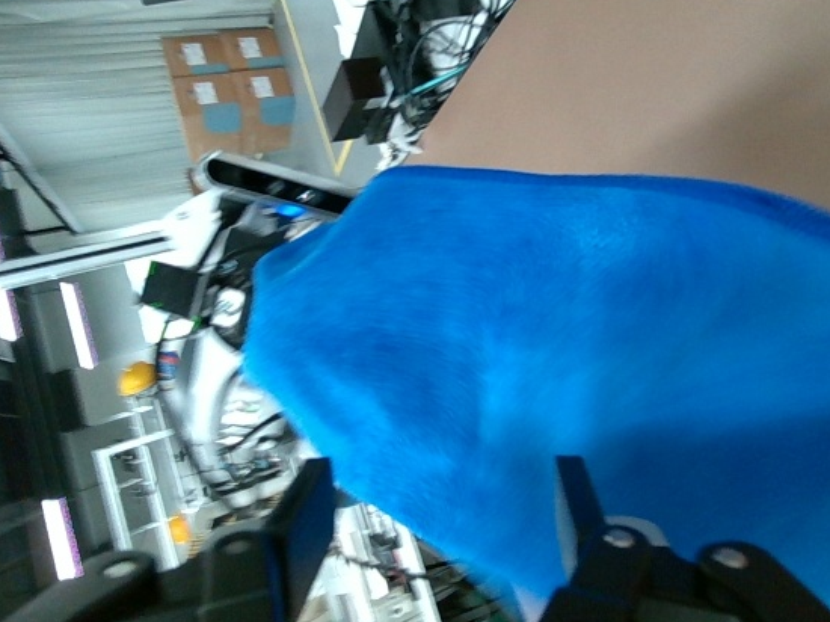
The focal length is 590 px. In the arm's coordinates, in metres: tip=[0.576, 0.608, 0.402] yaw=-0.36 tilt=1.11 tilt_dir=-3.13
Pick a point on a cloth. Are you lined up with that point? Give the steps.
Cloth: at (696, 335)
Where the gripper would land if lowered straight down: (558, 434)
Gap right in the picture ≈ 0.006 m
Gap up in the picture ≈ 0.024 m
Picture right, in the arm's axes = (cos(yaw), sin(yaw)) = (cos(-0.36), sin(-0.36)) = (0.936, -0.352)
Picture up, in the arm's axes = (-sin(yaw), cos(yaw)) = (0.352, 0.936)
Move = gap right × picture right + gap up × picture up = 0.006 × (0.936, -0.352) + 0.024 × (0.352, 0.936) = (0.014, 0.020) m
Target = tip + move = (0.576, 0.608) + (0.014, 0.020) = (0.590, 0.628) m
Distance to move = √(0.014² + 0.020²) = 0.024 m
Lined up (within 0.02 m)? 0.024 ≥ 0.02, so no
